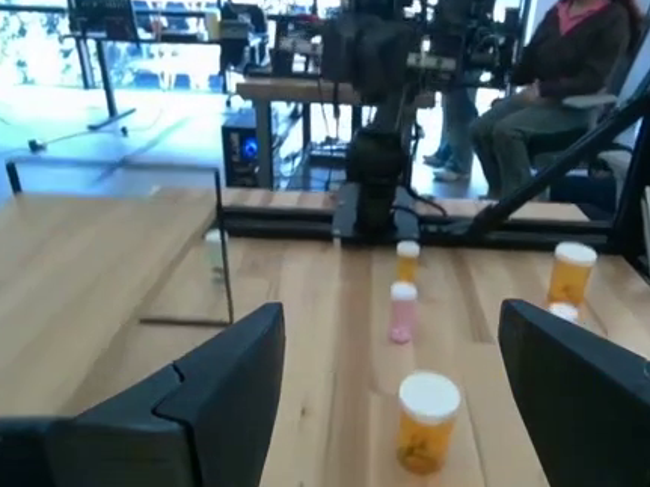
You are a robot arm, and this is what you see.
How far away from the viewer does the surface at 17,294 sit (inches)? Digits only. 13.1
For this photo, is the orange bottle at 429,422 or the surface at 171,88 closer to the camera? orange bottle at 429,422
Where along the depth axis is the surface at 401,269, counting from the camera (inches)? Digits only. 23.1
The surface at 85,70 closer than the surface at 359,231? No
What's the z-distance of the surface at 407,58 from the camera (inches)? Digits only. 17.9
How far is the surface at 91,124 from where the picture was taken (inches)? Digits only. 155.3
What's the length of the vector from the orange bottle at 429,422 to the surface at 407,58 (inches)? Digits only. 12.7
